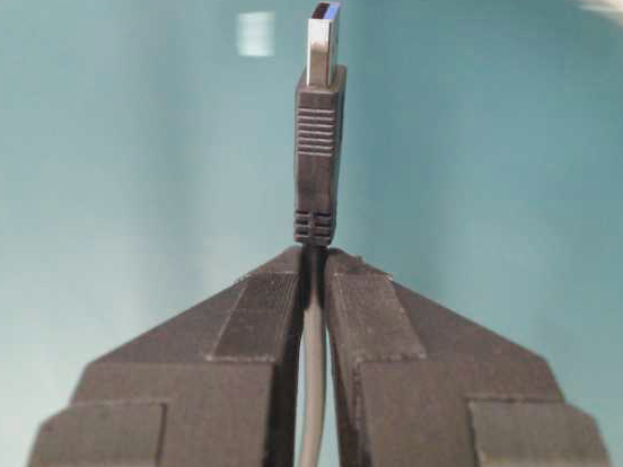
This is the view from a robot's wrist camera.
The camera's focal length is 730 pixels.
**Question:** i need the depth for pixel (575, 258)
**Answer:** It's 24.5 centimeters away.

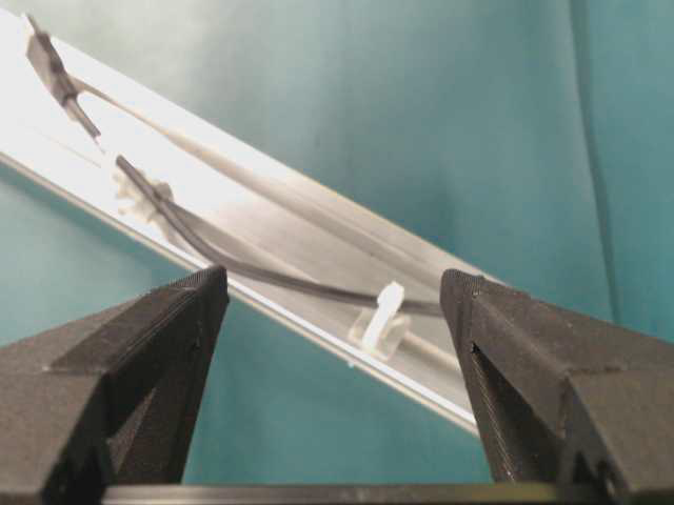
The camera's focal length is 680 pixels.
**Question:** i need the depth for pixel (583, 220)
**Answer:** It's 33.6 centimeters away.

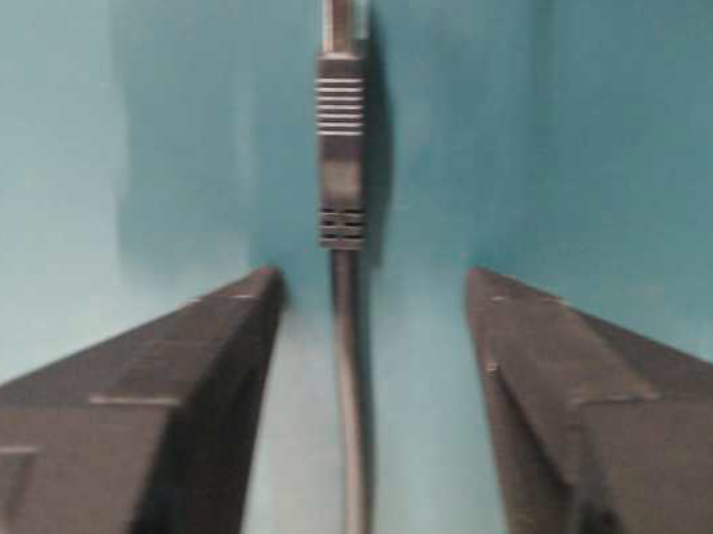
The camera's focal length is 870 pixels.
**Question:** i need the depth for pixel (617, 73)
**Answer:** It's 14.7 centimeters away.

